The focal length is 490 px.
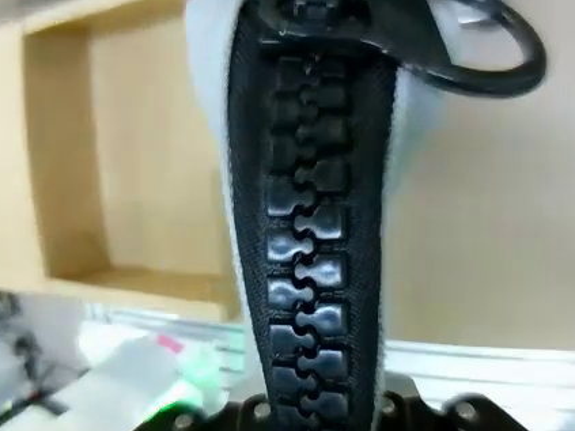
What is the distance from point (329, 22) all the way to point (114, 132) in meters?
0.386

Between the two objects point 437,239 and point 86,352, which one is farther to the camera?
point 86,352

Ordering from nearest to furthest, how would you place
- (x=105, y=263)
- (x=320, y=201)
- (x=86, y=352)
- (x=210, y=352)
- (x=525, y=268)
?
1. (x=320, y=201)
2. (x=525, y=268)
3. (x=105, y=263)
4. (x=210, y=352)
5. (x=86, y=352)

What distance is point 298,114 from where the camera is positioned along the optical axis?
0.258 ft

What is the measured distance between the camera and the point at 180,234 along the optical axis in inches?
16.62

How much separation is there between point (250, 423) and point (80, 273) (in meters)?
0.363

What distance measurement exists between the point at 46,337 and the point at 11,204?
1.845 meters

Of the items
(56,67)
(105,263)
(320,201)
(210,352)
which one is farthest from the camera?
(210,352)

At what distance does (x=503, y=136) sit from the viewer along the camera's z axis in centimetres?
31.0

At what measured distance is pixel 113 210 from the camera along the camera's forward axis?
1.463 feet

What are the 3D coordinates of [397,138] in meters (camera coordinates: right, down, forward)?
(0.019, -0.013, 0.083)

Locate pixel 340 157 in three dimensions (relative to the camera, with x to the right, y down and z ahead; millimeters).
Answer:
(8, -9, 78)

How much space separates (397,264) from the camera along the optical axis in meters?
0.356

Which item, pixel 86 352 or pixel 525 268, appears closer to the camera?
pixel 525 268

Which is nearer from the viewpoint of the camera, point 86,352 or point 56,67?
point 56,67

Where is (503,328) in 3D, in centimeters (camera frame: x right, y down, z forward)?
(15.7, 8.2, 33.3)

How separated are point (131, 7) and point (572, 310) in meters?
0.388

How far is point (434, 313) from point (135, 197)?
273 millimetres

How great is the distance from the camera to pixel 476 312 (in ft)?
1.112

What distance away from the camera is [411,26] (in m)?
0.086

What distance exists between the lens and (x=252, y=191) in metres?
0.081

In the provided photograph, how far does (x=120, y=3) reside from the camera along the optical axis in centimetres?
31.5

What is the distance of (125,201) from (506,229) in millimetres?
321
